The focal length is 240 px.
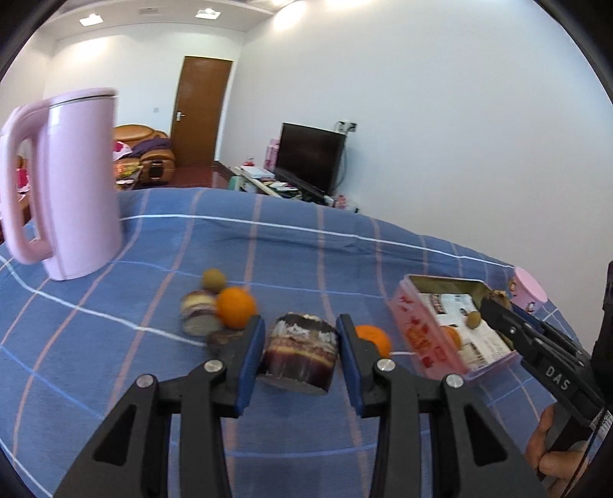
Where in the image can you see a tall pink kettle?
(73, 199)

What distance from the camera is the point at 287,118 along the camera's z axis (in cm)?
201.9

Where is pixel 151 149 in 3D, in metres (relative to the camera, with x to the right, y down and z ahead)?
(-2.011, -1.538, 2.453)

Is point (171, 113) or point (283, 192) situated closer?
point (283, 192)

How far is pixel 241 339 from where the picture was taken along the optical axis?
0.093 meters

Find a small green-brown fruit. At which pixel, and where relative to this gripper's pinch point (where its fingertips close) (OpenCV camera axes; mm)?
(213, 279), offset (-88, -18, 98)

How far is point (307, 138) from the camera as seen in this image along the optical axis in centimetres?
160.6

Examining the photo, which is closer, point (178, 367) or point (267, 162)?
point (178, 367)

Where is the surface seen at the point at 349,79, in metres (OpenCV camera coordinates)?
(0.375, -1.372, 1.342)

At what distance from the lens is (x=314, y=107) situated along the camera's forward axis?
5.564 ft

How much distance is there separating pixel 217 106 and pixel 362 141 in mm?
3222

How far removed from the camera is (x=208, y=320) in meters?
0.177

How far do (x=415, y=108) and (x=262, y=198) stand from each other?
1295mm

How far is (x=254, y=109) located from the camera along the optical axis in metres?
2.521

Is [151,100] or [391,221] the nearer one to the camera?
[391,221]

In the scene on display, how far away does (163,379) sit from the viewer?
0.138 meters

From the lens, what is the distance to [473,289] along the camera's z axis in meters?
0.321

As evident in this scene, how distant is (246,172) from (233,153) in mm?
1566

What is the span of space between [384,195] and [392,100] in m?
0.638
